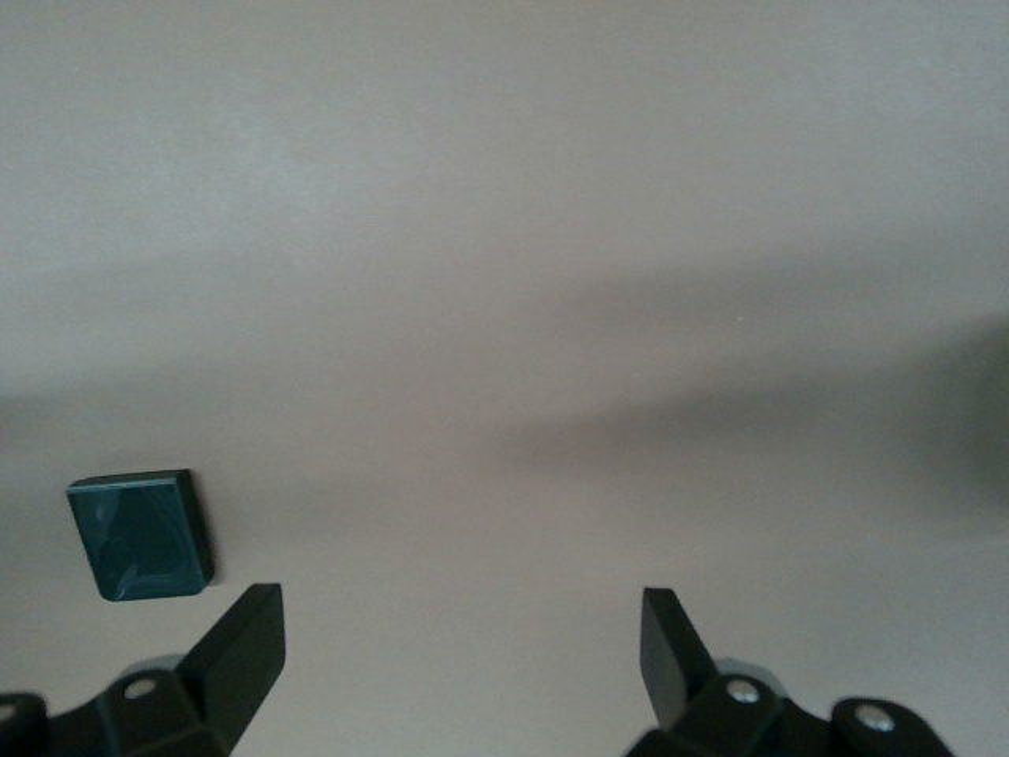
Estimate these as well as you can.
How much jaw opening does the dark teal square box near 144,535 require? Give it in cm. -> 7.6 centimeters
